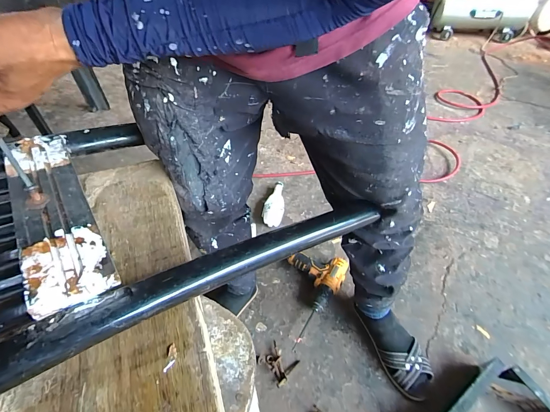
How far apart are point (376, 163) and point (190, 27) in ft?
0.89

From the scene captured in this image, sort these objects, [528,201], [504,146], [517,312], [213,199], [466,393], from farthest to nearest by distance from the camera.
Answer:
1. [504,146]
2. [528,201]
3. [517,312]
4. [466,393]
5. [213,199]

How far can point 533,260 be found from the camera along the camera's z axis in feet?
3.17

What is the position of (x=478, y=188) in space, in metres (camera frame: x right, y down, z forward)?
(0.831, -0.070, 1.201)

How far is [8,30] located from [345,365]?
0.83 m

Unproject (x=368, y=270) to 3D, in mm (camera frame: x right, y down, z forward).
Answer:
(186, 128, 584)

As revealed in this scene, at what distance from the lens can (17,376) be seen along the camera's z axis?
228 millimetres

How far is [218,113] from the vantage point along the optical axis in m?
0.43

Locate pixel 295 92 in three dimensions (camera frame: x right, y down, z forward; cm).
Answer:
(2.5, -14.4, 37.2)

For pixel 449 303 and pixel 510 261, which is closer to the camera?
pixel 449 303

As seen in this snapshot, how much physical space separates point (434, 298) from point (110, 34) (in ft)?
3.12

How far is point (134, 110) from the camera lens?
414mm

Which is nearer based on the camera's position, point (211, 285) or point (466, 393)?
point (211, 285)

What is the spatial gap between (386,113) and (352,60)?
3.08 inches

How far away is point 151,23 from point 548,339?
112.9cm

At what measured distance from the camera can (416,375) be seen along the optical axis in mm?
679

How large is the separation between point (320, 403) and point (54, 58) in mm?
781

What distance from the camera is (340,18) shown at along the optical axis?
0.26m

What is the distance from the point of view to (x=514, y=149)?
143.3 centimetres

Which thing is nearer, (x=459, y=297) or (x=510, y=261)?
(x=459, y=297)

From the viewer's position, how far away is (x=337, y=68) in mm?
355

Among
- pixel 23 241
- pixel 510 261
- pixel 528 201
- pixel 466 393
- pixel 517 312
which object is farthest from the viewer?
pixel 528 201

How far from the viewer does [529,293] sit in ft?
2.87
